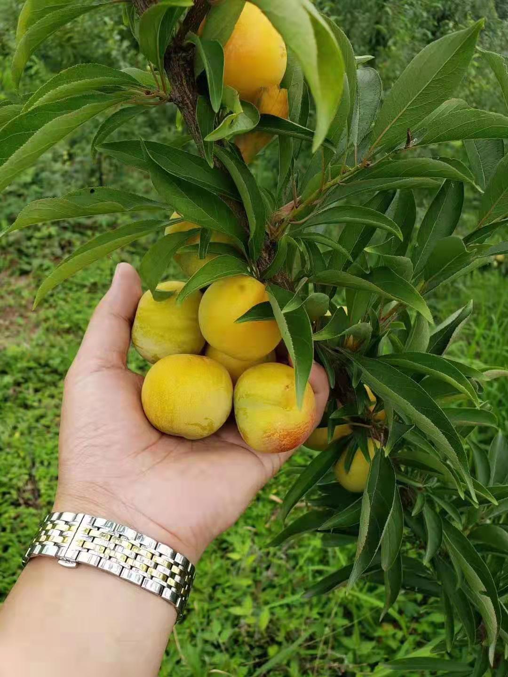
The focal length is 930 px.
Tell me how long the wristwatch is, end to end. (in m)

0.071 meters end to end.

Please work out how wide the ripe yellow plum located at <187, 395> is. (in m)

Around 0.038 meters across.

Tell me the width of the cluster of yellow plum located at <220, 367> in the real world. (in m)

Approximately 0.073 meters.

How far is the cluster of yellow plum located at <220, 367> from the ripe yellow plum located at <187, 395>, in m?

Somewhere around 0.022 meters.

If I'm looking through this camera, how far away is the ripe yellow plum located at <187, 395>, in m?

It's about 0.385 meters away.

